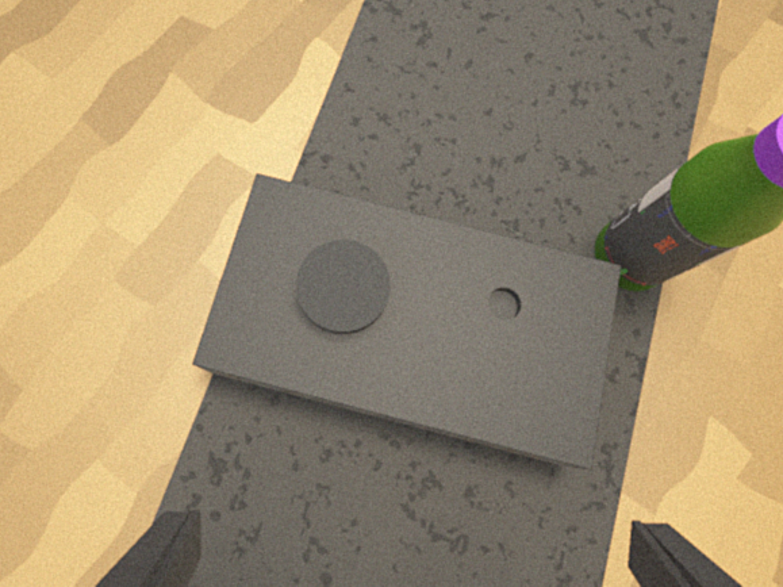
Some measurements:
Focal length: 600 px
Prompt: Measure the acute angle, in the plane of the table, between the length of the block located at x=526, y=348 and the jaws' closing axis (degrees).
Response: ~13 degrees

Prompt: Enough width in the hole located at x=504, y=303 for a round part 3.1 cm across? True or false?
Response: false

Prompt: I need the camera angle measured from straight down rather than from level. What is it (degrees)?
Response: ~14 degrees

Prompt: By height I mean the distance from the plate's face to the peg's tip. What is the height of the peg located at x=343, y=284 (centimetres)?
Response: ~0.9 cm

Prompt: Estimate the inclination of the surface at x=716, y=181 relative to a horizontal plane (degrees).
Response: ~71 degrees

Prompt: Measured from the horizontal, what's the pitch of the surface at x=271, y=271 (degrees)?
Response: ~0 degrees

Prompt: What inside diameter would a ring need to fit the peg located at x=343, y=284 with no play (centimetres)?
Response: ~4.8 cm

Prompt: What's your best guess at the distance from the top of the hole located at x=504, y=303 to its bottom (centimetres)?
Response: ~0.8 cm

